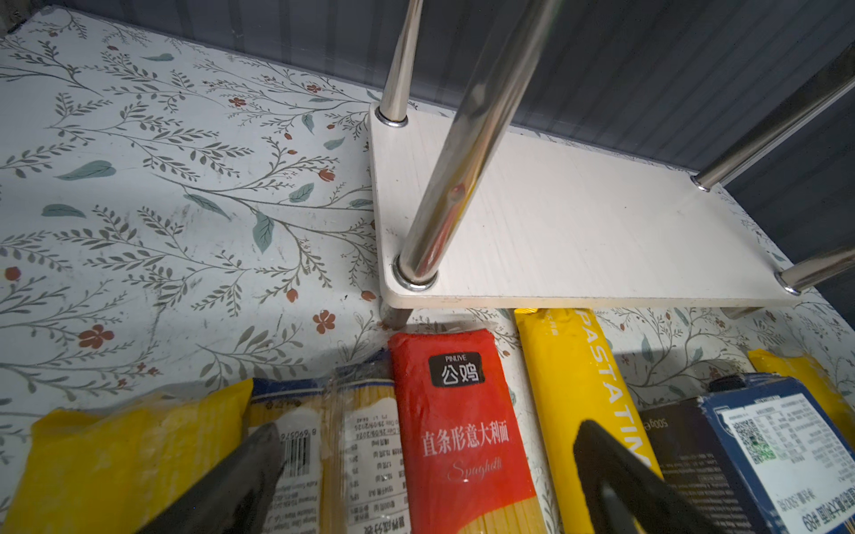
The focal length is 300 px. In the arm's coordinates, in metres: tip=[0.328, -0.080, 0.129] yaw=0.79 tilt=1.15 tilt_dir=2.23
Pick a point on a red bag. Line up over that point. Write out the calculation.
Red bag: pixel (464, 453)
Going straight down, the gripper lands at: (378, 472)
Gap right in the picture ≈ 0.049 m
Gap up in the picture ≈ 0.010 m
Picture right, in the arm's axes = (cos(yaw), sin(yaw)) = (cos(0.79), sin(0.79)) = (0.704, 0.710)
Picture up, in the arm's axes = (-sin(yaw), cos(yaw)) = (-0.710, 0.704)
Move = gap right × picture right + gap up × picture up = 0.049 × (0.704, 0.710) + 0.010 × (-0.710, 0.704) = (0.027, 0.042) m
Target = tip + move = (0.328, -0.080) + (0.027, 0.042) = (0.355, -0.038) m
Distance to move = √(0.027² + 0.042²) = 0.050 m
Lined up to begin with (within 0.02 m)? 0.050 ≥ 0.02, so no
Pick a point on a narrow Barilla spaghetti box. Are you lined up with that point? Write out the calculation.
Narrow Barilla spaghetti box: pixel (752, 451)
Going straight down, the gripper lands at: (378, 472)
Gap right in the picture ≈ 0.228 m
Gap up in the picture ≈ 0.012 m
Picture right, in the arm's axes = (cos(yaw), sin(yaw)) = (cos(0.79), sin(0.79)) = (0.704, 0.710)
Picture up, in the arm's axes = (-sin(yaw), cos(yaw)) = (-0.710, 0.704)
Move = gap right × picture right + gap up × picture up = 0.228 × (0.704, 0.710) + 0.012 × (-0.710, 0.704) = (0.152, 0.170) m
Target = tip + move = (0.328, -0.080) + (0.152, 0.170) = (0.480, 0.090) m
Distance to move = √(0.152² + 0.170²) = 0.228 m
Lined up (within 0.02 m)? 0.228 ≥ 0.02, so no
